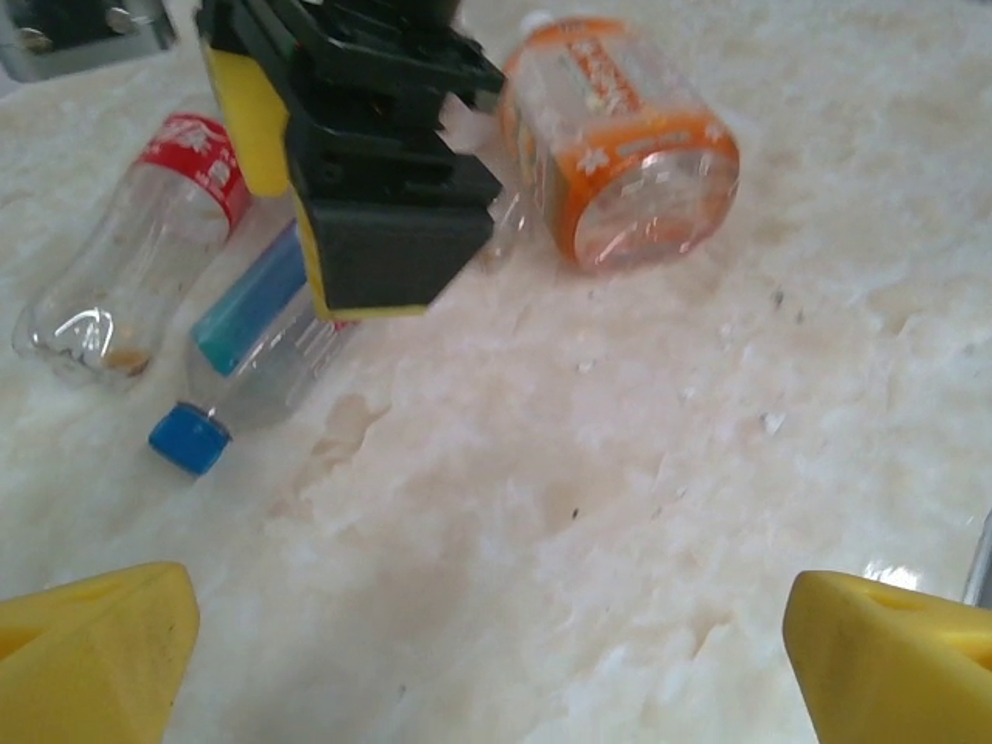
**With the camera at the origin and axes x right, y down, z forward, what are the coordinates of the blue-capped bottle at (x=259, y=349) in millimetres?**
[-116, -14, 312]

